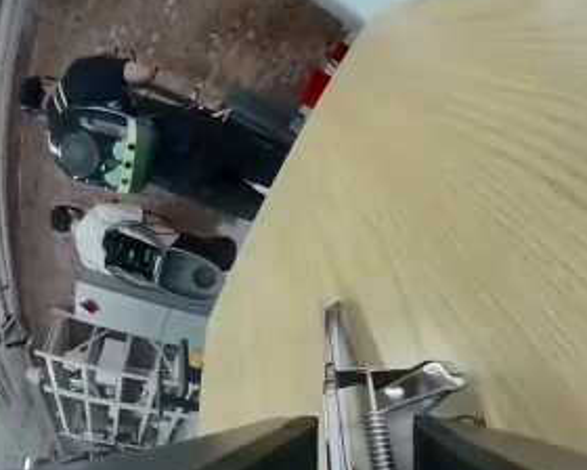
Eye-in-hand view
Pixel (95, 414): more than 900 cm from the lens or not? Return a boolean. false
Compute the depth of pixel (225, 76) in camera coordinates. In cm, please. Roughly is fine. about 232 cm
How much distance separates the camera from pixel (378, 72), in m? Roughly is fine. about 0.27 m
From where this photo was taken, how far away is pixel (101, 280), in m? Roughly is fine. about 2.79 m
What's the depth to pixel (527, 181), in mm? about 95 mm
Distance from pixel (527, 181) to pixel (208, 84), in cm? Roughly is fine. about 262 cm
